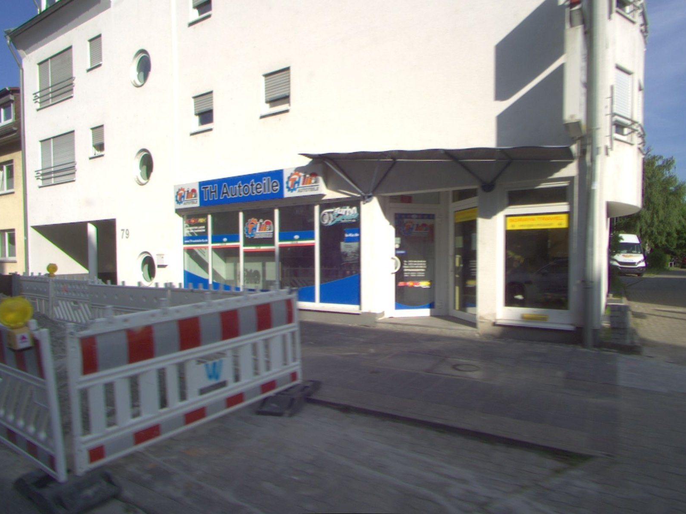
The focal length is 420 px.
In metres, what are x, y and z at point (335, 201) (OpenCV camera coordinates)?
(-0.15, -1.11, 8.86)

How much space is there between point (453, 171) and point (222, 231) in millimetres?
7869

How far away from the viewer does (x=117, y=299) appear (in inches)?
252

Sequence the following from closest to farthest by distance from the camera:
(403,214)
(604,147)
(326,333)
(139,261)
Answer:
(604,147) → (326,333) → (403,214) → (139,261)

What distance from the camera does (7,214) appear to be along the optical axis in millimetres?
17947

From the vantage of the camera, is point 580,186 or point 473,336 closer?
point 580,186

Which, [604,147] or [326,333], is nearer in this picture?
[604,147]

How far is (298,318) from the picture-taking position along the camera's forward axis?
173 inches

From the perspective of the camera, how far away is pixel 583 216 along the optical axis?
6314 mm

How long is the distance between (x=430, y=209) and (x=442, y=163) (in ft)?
4.55

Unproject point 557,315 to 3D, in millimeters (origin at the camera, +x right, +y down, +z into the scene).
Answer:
(3382, 883, 6579)

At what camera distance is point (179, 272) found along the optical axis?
11525 millimetres

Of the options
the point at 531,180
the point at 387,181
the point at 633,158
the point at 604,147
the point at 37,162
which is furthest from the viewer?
the point at 37,162

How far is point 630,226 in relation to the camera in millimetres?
39782

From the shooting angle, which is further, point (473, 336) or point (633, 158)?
point (633, 158)

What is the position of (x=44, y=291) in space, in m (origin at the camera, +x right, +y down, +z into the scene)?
(-5.95, 0.66, 8.47)

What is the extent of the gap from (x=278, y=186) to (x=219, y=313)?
6010mm

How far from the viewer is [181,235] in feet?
37.9

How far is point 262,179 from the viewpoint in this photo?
31.4 feet

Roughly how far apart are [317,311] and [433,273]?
8.97 feet

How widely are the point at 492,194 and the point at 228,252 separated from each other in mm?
8565

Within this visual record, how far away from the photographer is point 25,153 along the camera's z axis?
17034 millimetres

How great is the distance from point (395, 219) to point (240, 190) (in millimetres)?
3758
